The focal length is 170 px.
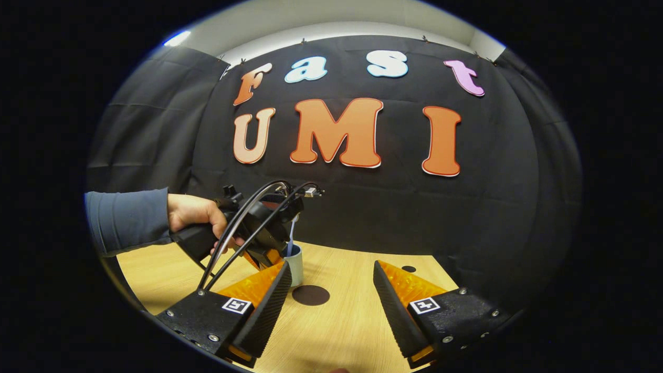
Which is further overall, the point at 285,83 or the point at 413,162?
the point at 285,83

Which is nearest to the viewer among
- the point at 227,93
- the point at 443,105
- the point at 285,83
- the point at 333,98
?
the point at 443,105

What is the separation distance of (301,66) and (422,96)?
1.850ft

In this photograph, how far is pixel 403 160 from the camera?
19.65 inches

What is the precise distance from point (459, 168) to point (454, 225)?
22.4 cm

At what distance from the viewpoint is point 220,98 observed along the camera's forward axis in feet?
2.343

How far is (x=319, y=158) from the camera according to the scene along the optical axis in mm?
590

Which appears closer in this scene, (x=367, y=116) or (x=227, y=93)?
(x=367, y=116)

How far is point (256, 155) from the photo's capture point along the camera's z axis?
679 mm

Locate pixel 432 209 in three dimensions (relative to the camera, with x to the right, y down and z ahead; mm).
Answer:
(342, 85, 487)

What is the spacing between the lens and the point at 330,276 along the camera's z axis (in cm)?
38.4

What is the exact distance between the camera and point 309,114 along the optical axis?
22.86 inches

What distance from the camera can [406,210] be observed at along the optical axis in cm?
51.8

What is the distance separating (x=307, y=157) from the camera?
0.601 metres

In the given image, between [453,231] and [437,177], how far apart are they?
235 millimetres

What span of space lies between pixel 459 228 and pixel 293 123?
2.544 ft

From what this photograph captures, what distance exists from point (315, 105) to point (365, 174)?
350 mm

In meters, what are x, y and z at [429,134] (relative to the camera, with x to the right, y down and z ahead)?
(0.318, -0.195, 0.459)

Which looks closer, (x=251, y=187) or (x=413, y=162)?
(x=413, y=162)

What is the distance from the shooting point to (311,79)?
0.581 m

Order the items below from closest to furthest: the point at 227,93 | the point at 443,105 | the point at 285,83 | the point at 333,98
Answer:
the point at 443,105
the point at 333,98
the point at 285,83
the point at 227,93

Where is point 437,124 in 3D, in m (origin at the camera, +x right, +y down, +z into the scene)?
(0.350, -0.239, 0.443)

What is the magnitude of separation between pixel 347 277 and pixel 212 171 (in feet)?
2.876
